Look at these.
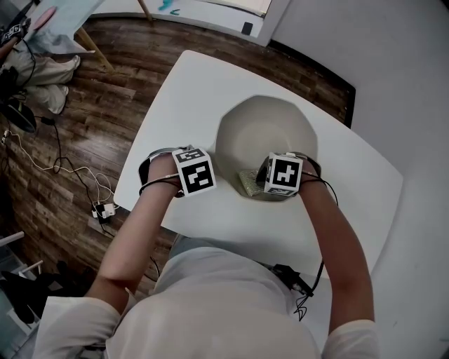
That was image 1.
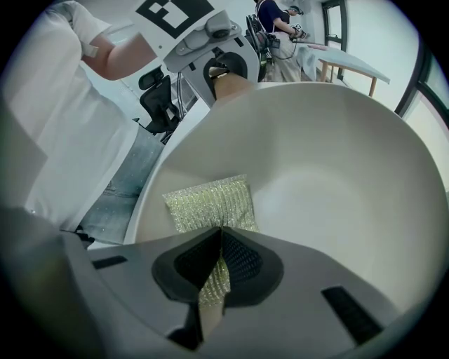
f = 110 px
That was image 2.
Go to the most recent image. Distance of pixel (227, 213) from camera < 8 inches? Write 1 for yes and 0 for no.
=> 1
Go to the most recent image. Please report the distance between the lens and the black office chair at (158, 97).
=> around 36 inches
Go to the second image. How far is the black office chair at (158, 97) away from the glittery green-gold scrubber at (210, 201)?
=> around 55 inches
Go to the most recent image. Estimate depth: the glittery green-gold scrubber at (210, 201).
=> around 5 inches
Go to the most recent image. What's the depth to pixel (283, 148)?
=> around 5 inches
